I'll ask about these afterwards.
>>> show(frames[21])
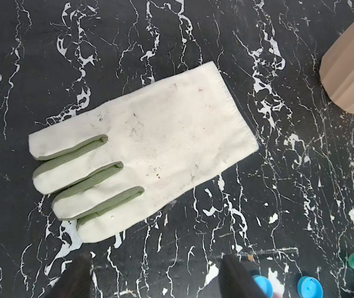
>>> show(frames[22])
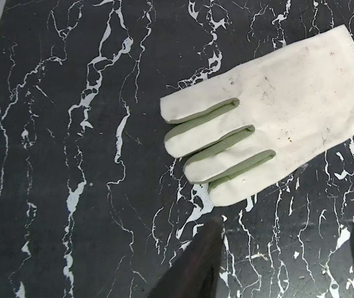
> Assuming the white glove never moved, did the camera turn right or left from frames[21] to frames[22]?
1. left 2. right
1
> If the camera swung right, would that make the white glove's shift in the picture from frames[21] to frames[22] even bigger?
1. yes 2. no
2
